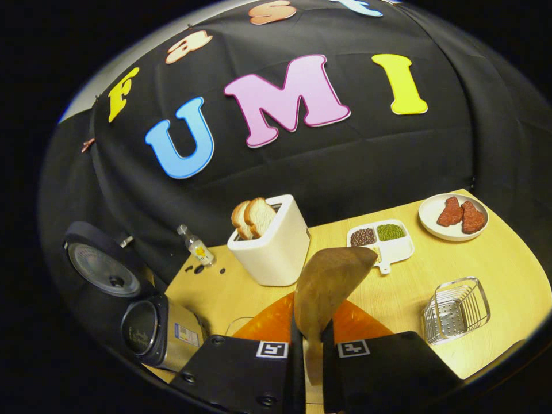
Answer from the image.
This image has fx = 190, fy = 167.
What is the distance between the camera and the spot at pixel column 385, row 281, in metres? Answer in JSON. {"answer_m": 0.286}
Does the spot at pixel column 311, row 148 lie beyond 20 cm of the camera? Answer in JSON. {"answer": true}
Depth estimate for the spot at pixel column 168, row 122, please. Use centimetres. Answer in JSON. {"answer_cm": 54.3}
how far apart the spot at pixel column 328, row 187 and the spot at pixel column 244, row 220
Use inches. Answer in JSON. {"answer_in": 14.2}
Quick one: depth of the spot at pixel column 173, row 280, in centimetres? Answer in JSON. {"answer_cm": 65.1}
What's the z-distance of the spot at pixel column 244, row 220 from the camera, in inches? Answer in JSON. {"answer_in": 14.6}
